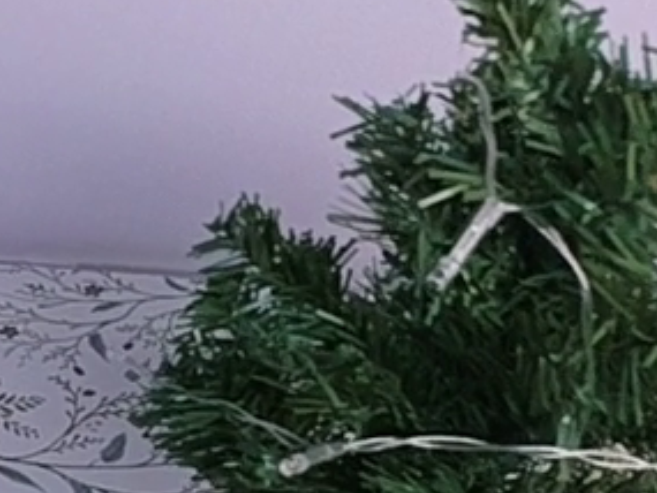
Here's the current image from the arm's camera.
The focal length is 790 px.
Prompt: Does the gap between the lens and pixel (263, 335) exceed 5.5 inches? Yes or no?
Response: Yes

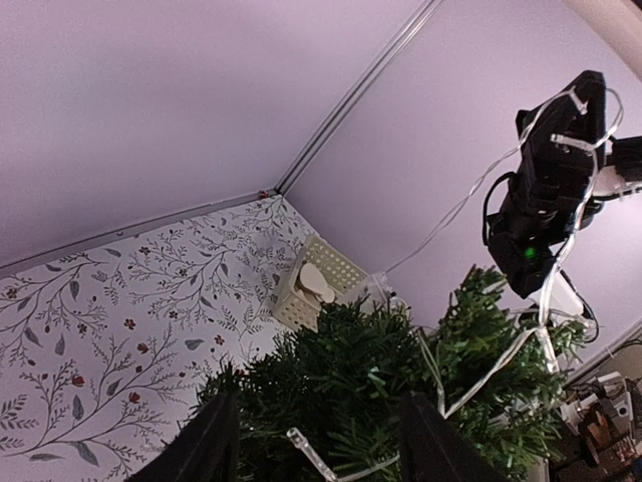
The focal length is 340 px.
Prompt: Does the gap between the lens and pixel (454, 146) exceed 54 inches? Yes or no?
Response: No

